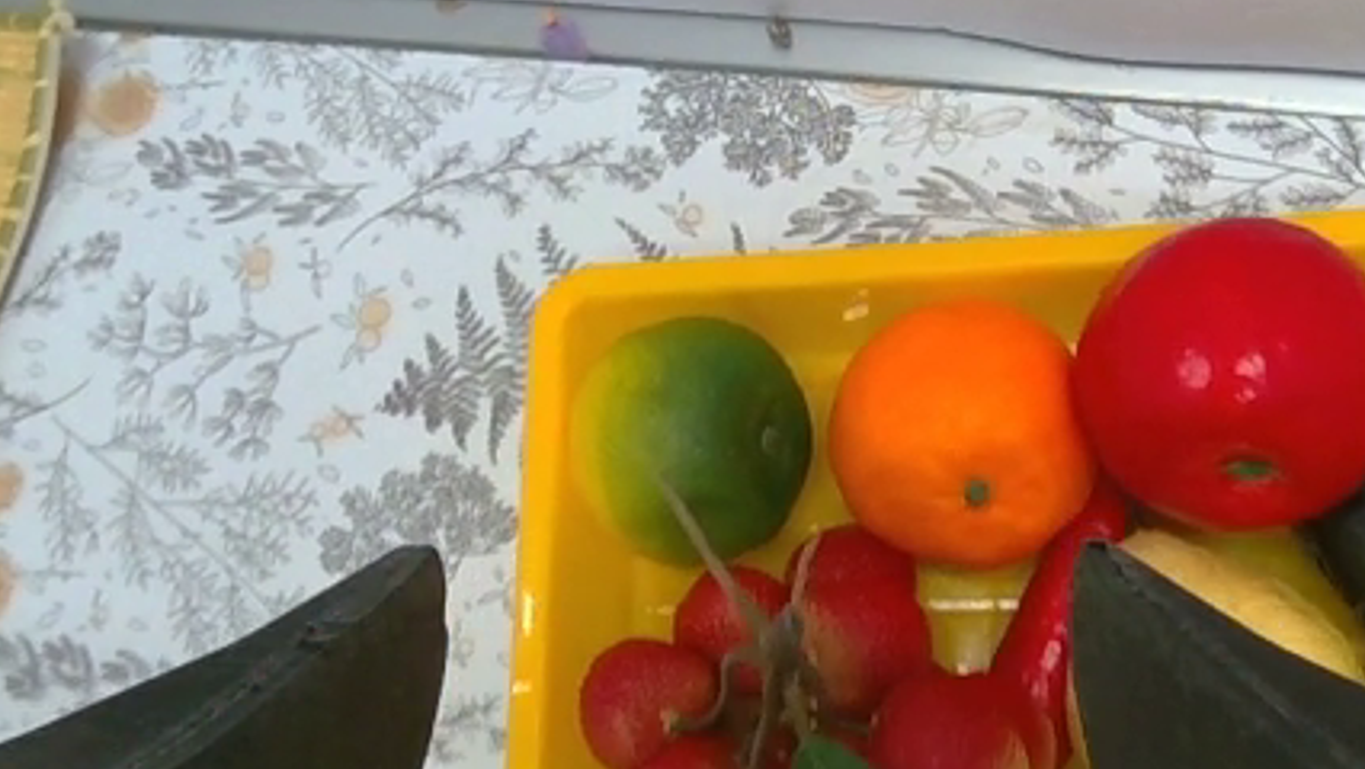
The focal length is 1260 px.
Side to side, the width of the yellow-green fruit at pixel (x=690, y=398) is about 70 mm.
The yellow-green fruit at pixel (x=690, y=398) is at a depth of 350 mm.
